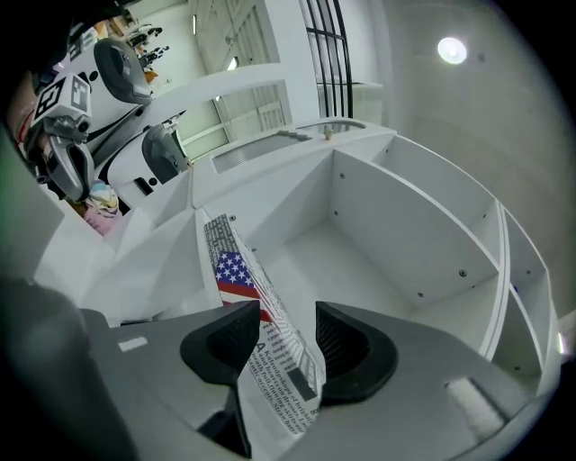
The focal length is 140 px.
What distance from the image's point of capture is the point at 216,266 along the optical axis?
0.144 meters

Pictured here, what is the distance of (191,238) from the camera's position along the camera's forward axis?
0.796 ft

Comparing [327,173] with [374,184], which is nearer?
[374,184]

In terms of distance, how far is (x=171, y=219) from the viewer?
0.211 meters

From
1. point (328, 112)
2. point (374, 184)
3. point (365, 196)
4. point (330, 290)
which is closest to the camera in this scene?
point (374, 184)

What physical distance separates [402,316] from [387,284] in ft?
0.313

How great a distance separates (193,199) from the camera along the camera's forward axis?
0.218 metres

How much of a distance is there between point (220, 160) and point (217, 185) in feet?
0.517

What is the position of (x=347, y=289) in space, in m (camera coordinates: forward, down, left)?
(0.321, 0.149, -0.156)

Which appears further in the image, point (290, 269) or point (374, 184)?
point (290, 269)

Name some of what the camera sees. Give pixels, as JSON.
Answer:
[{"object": "book", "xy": [262, 306]}]

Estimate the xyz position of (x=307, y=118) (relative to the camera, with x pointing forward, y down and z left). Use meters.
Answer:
(1.511, -1.532, -0.264)

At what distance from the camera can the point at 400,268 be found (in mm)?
277

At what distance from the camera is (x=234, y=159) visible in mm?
312

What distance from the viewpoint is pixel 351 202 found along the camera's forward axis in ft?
1.111

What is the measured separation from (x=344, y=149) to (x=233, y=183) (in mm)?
281

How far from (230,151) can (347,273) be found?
49.9 cm

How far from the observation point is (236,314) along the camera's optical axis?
0.230 feet
